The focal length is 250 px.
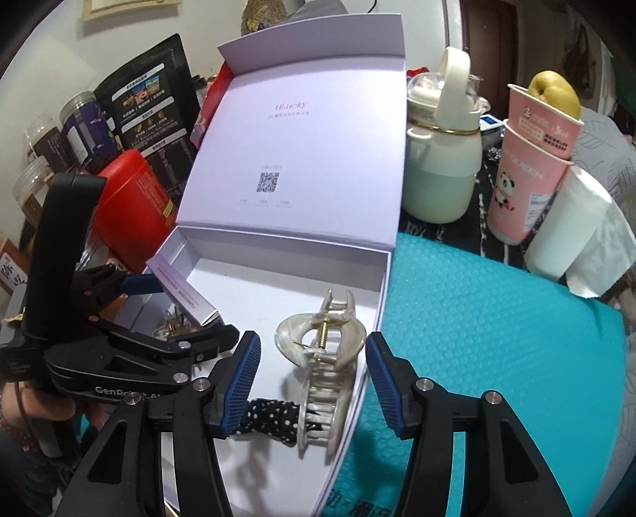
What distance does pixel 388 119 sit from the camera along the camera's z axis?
0.17 metres

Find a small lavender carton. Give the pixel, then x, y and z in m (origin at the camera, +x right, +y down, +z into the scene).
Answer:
(181, 292), at (-0.091, 0.014, 0.152)

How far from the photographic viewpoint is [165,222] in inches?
9.60

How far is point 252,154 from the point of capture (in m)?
0.21

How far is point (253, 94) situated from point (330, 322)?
0.857 feet

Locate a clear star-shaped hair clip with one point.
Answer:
(171,324)

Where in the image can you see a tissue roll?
(565, 230)

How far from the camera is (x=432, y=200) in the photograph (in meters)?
0.23

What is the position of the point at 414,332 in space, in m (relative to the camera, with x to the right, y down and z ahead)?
(0.082, 0.049, 0.183)

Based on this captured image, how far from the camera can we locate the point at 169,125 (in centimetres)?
22.9

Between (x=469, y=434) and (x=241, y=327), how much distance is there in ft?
0.64

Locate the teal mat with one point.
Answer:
[496, 337]

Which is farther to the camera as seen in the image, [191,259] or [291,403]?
[191,259]

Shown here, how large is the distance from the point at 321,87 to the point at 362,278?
7.62 inches

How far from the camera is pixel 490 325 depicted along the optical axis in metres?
0.17

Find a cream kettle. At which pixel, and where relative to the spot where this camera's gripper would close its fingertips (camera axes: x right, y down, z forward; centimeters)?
[441, 159], offset (11.6, -13.9, 5.5)

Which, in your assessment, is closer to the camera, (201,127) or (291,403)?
(291,403)

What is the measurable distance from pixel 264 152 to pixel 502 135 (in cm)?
46.1

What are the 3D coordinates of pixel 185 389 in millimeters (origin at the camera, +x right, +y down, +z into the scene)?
(-45, 42, 71)

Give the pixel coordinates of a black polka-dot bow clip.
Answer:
(274,417)

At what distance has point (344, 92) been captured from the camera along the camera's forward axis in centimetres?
18.7

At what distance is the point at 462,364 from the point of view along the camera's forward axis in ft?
0.52

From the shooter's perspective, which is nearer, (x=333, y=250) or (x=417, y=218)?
(x=333, y=250)
